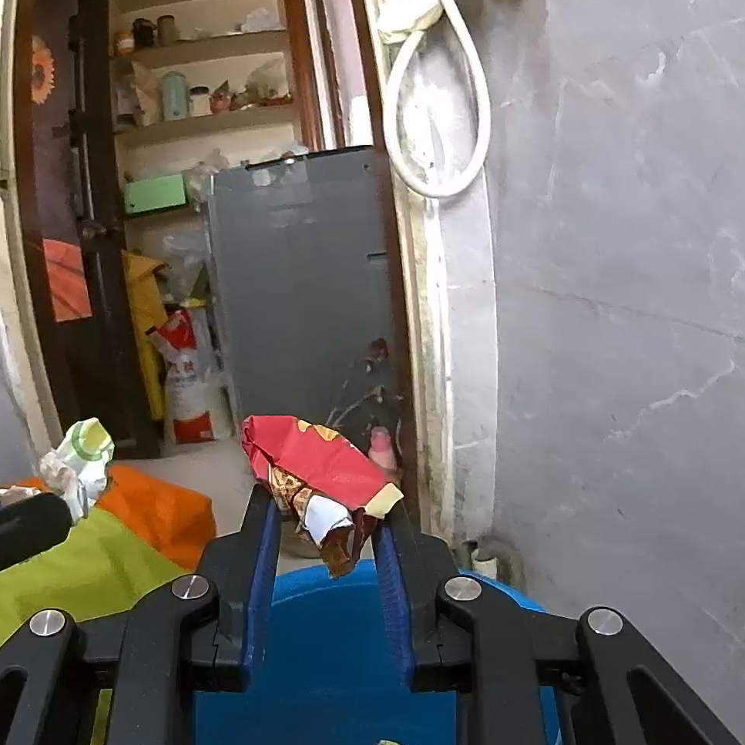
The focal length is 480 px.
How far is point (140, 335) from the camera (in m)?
1.572
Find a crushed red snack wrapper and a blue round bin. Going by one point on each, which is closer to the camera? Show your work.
Crushed red snack wrapper: pixel (316, 474), depth ≈ 11.1 cm
Blue round bin: pixel (324, 694), depth ≈ 37.1 cm
Depths: 11.1 < 37.1
Closer to the camera: crushed red snack wrapper
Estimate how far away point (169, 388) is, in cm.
163.7
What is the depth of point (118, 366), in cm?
148.9
